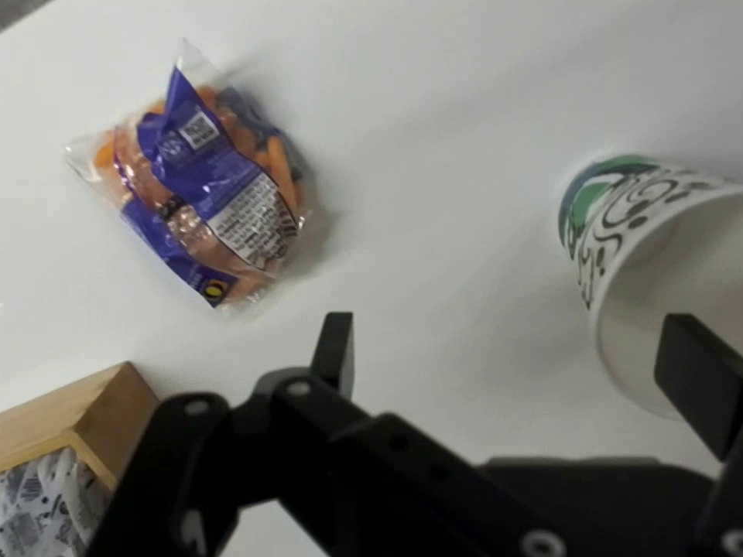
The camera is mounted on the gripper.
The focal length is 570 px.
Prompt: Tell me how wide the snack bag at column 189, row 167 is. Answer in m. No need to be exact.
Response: 0.09

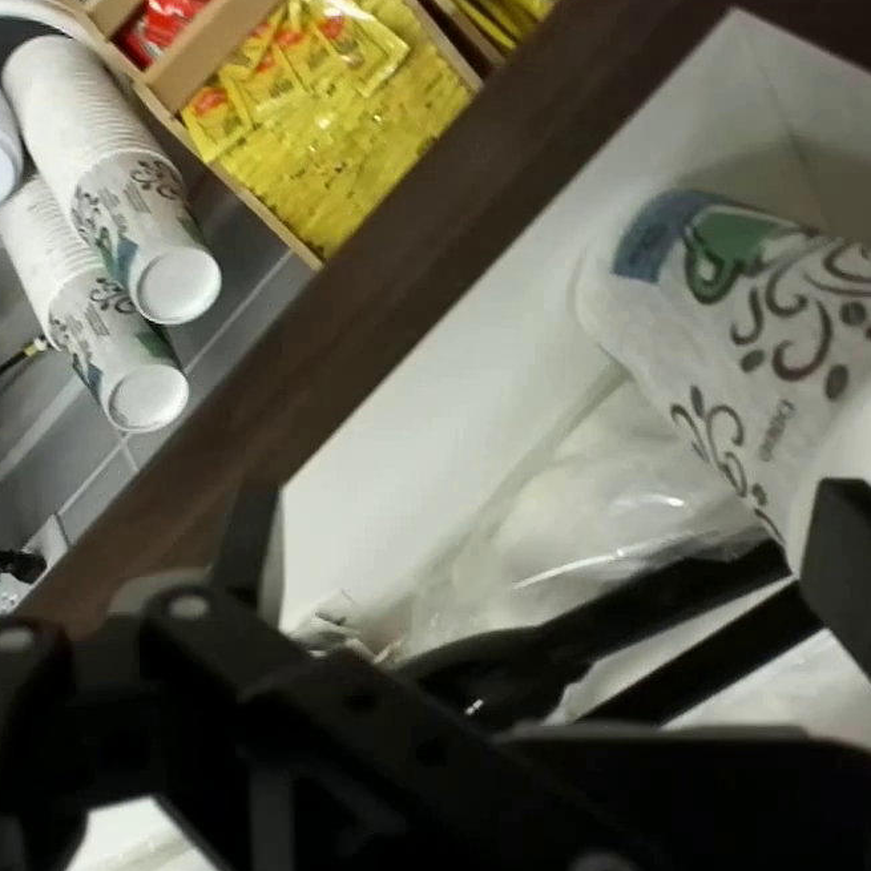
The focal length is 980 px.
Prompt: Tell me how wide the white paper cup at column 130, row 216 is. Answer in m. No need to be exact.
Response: 0.07

